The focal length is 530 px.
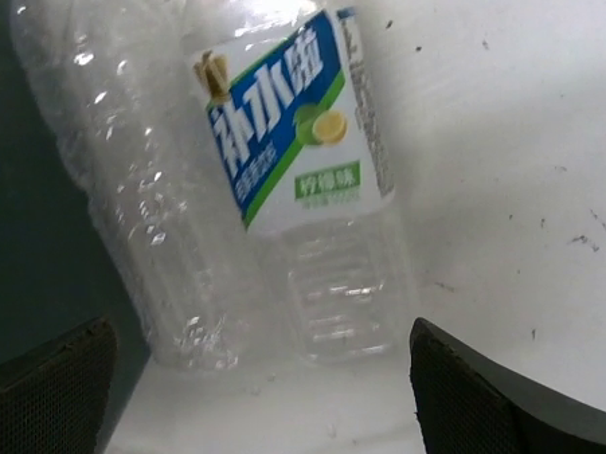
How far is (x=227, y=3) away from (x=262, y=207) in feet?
0.235

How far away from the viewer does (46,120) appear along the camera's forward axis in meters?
0.225

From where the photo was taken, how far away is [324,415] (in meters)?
0.316

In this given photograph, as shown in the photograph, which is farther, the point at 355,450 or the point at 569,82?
the point at 355,450

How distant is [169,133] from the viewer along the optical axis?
0.252 meters

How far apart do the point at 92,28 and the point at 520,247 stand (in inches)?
8.78

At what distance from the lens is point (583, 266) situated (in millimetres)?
263

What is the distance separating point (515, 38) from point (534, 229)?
88 millimetres

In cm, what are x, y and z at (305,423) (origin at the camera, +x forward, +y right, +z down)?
(32.1, 0.2, 12.3)

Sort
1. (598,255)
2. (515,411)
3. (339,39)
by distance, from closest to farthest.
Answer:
(515,411)
(339,39)
(598,255)

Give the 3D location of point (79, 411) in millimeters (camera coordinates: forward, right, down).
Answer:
(118, -52, 43)

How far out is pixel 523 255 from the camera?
26.5 centimetres

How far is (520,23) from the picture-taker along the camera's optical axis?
0.748ft

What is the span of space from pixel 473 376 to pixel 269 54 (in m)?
0.128

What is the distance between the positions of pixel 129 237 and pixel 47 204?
38 mm

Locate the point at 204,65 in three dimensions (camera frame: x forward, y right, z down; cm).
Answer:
(18.9, -3.5, -5.7)

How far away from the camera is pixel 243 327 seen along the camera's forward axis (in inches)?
11.75

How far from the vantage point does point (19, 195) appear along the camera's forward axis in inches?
7.97

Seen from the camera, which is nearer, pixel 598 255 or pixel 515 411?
pixel 515 411

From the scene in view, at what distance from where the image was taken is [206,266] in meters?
0.277

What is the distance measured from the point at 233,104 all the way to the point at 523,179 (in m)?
0.143

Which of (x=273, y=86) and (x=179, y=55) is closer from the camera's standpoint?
(x=273, y=86)

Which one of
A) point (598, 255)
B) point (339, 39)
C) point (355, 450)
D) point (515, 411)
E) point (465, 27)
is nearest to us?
point (515, 411)
